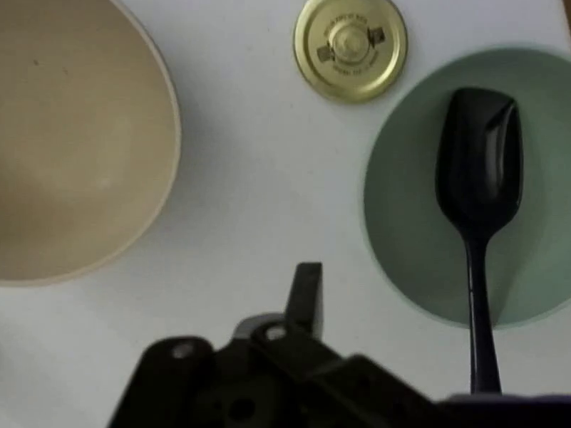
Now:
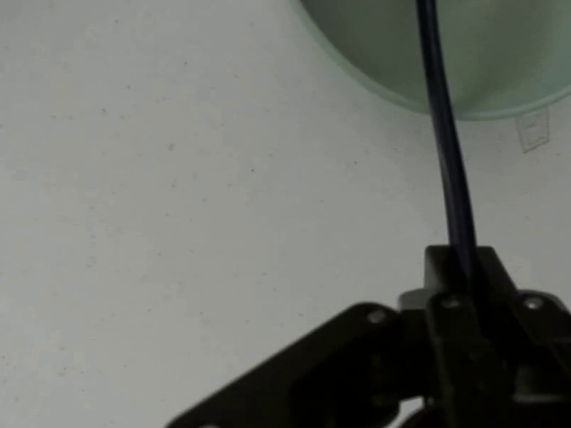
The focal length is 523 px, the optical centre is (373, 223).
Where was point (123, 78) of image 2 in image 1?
[274, 292]
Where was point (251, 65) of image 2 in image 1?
[353, 274]
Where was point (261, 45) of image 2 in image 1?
[359, 260]
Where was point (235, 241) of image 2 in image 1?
hidden
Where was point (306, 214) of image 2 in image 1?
[393, 363]
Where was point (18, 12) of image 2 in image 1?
[215, 263]
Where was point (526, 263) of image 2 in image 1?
[560, 382]
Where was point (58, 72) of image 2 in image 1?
[236, 294]
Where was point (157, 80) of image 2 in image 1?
hidden
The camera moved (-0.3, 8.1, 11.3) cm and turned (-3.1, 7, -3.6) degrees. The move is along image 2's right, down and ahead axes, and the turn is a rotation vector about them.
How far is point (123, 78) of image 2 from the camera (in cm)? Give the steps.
Match in image 1: (274, 292)
Lens distortion: small
Corrected for the turn = (274, 292) rotated by (3.1, -7, 3.6) degrees = (203, 257)
Disparity in y = 257 - 78 = 179 px
Pixels from centre = 257 - 223 = 34 px
Depth = (focal length * move down - pixels from centre * move ahead) / disparity = (523 * 8.1 - 34 * 11.3) / 179 = (4236.3 - 384.2) / 179 = 3852.1 / 179 = 21.5 cm
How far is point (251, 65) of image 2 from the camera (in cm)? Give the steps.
Match in image 1: (353, 274)
Lens distortion: small
Corrected for the turn = (353, 274) rotated by (3.1, -7, 3.6) degrees = (286, 243)
Disparity in y = 243 - 65 = 178 px
Pixels from centre = 243 - 223 = 20 px
Depth = (focal length * move down - pixels from centre * move ahead) / disparity = (523 * 8.1 - 20 * 11.3) / 178 = (4236.3 - 226) / 178 = 4010.3 / 178 = 22.5 cm
